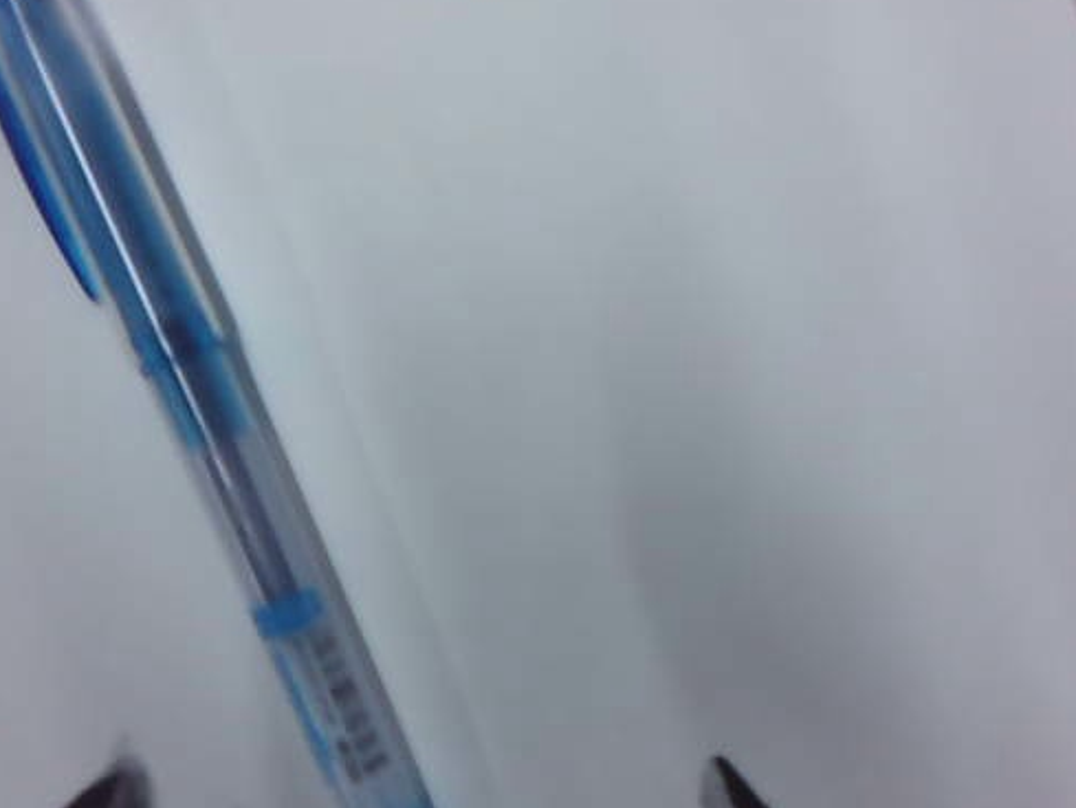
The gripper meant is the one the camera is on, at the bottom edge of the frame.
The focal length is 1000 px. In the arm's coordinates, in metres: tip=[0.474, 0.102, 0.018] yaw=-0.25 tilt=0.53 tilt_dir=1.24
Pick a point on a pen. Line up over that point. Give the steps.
Pen: at (67, 108)
Where the gripper would land: (444, 627)
Gap right in the picture ≈ -0.055 m
Gap up in the picture ≈ 0.074 m
Picture right, in the arm's axes = (cos(yaw), sin(yaw)) = (cos(-0.25), sin(-0.25)) = (0.969, -0.247)
Picture up, in the arm's axes = (-sin(yaw), cos(yaw)) = (0.247, 0.969)
Move = gap right × picture right + gap up × picture up = -0.055 × (0.969, -0.247) + 0.074 × (0.247, 0.969) = (-0.035, 0.085) m
Goal = tip + move = (0.474, 0.102) + (-0.035, 0.085) = (0.439, 0.187) m
Distance to move = √((-0.035)² + 0.085²) = 0.092 m
Lined up to begin with (within 0.02 m)? 0.092 ≥ 0.02, so no
